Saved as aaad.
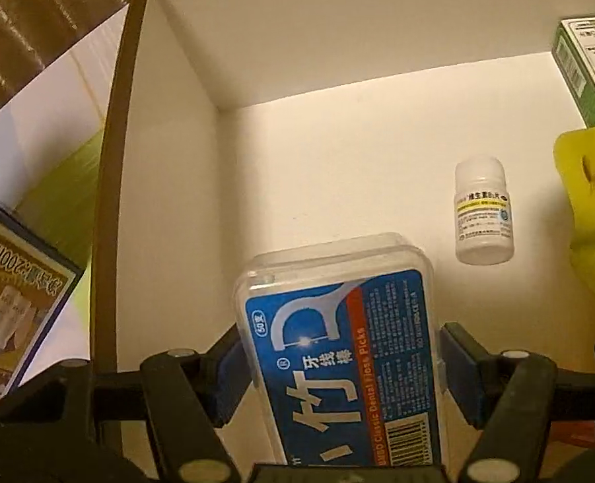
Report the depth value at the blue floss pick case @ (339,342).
about 13.1 centimetres
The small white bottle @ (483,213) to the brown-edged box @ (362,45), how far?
about 11.7 centimetres
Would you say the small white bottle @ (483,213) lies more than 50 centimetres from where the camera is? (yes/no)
no
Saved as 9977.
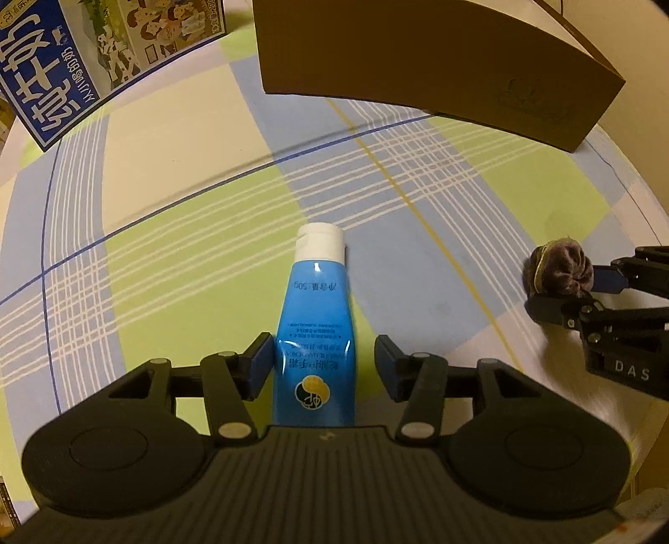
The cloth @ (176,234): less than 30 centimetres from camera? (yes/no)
yes
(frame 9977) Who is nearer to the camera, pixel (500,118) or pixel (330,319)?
pixel (330,319)
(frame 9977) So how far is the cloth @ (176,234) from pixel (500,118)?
about 30.4 centimetres
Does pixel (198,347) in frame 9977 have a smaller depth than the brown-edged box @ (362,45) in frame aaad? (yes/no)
yes
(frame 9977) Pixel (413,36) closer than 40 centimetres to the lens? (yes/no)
yes
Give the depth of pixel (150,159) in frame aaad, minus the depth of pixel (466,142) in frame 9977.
-6.2 centimetres
